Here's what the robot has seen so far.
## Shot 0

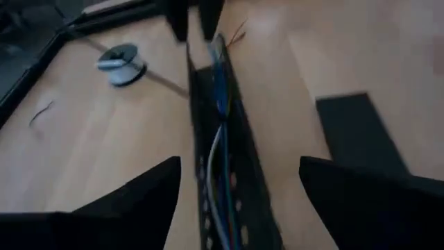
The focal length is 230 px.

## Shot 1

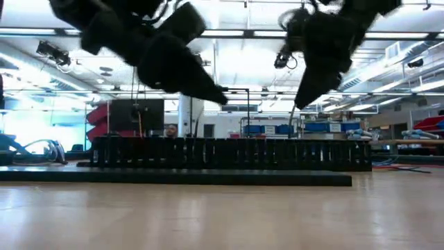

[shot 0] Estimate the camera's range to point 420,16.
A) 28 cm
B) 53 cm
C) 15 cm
A)
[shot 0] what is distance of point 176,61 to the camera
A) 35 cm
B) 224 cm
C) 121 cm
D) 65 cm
A)
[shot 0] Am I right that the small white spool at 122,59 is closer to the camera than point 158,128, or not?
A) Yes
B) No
B)
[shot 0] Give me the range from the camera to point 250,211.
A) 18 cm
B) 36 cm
A)
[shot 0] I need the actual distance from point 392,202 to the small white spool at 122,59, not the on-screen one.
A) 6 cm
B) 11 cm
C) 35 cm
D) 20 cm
C)
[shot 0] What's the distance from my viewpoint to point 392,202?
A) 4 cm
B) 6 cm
B)
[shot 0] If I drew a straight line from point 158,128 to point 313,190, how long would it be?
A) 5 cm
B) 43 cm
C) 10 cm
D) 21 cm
D)
